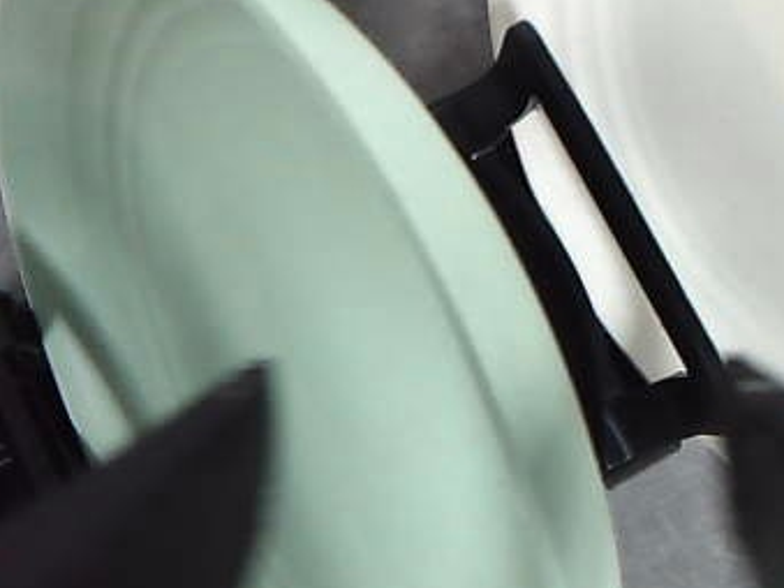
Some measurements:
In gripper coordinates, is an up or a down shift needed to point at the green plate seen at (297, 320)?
down
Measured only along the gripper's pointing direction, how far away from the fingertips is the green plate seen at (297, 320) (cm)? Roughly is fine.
8cm
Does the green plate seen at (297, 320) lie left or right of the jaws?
left
